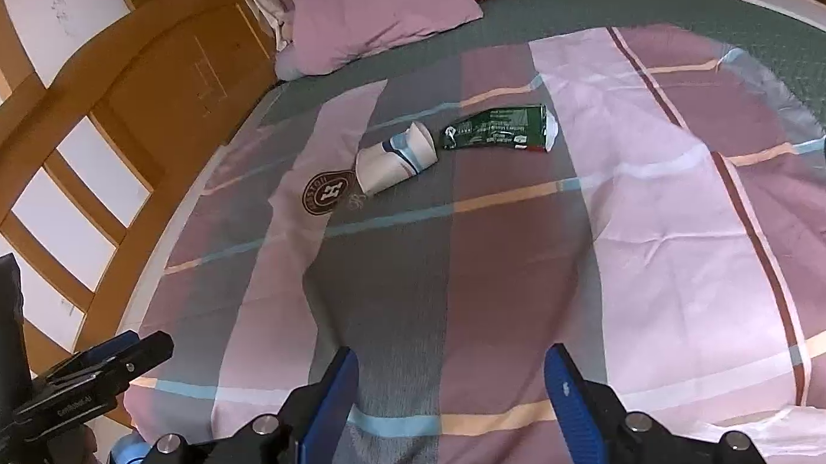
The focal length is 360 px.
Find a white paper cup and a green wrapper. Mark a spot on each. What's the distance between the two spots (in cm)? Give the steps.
White paper cup: at (408, 152), depth ≈ 37.4 cm
Green wrapper: at (513, 126), depth ≈ 36.6 cm
Offset in the image plane ≈ 11.5 cm
Depth offset = 37.4 - 36.6 = 0.8 cm
Straight-line distance = √(offset in the image plane² + depth offset²) = √(11.5² + 0.8²) = 11.5 cm
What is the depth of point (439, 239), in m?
0.333
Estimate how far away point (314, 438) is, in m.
0.074
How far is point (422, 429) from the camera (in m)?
0.229
